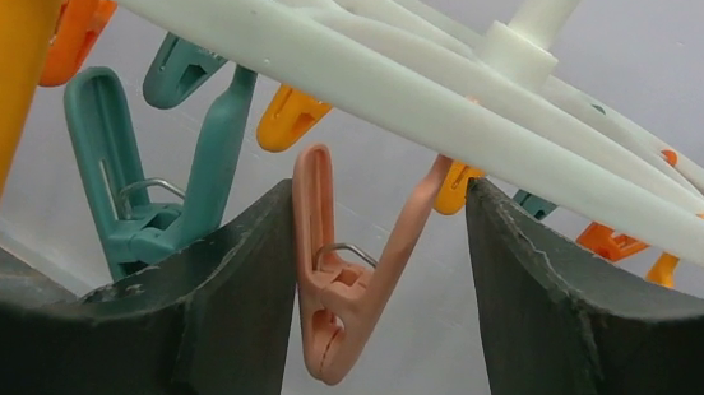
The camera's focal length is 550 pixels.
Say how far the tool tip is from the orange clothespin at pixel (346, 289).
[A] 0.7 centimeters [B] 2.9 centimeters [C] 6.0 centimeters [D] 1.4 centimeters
B
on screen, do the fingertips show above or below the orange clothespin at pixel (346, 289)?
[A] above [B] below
A
